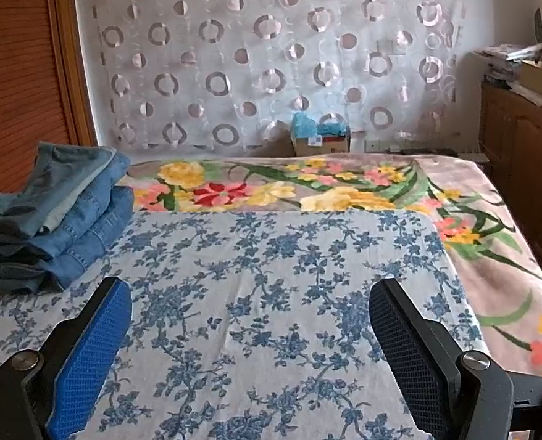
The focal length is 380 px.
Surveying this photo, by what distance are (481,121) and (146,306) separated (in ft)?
7.556

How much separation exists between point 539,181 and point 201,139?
76.59 inches

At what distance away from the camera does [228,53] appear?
2135mm

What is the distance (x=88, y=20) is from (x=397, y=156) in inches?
81.20

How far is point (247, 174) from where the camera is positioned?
1497 millimetres

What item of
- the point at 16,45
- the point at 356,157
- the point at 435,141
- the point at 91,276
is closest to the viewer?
the point at 91,276

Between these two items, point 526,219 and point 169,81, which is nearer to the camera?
point 526,219

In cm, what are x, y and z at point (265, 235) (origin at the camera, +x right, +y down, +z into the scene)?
(-0.9, 2.5, 61.0)

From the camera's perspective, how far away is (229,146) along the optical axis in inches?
94.86

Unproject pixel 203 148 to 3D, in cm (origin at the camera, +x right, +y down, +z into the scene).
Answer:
(-42.7, -45.5, 243.5)

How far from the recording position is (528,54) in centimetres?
164.4

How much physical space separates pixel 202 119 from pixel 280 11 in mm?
818

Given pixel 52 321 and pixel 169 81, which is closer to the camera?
pixel 52 321

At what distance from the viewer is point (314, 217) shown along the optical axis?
0.648 metres

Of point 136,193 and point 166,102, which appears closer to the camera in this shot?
point 136,193

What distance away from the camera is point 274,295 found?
47.6 centimetres

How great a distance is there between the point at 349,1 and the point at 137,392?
2.176 m

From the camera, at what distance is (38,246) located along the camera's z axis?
18.13 inches

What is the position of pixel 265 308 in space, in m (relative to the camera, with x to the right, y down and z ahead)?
(-0.006, 0.104, 0.453)

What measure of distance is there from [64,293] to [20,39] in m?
1.048

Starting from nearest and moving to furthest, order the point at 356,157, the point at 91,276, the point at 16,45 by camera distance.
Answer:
the point at 91,276 < the point at 16,45 < the point at 356,157

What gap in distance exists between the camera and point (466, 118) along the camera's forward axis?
2.130 metres

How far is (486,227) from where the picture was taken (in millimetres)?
1091
